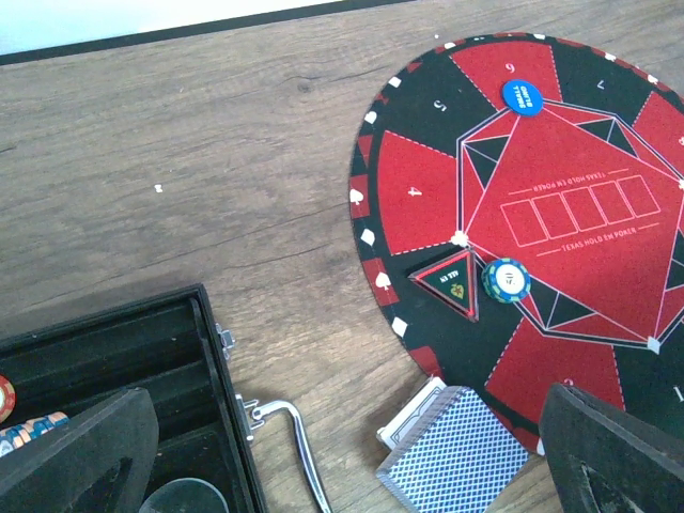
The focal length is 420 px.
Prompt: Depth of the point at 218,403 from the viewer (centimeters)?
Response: 27.5 cm, roughly.

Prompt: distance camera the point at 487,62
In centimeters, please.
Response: About 48.4 cm.

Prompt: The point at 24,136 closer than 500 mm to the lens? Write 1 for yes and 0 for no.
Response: 1

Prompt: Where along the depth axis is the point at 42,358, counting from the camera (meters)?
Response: Close to 0.287 m.

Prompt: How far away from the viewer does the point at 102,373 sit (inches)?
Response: It's roughly 11.7 in from the lens.

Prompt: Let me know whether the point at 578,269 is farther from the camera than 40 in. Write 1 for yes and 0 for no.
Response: 0

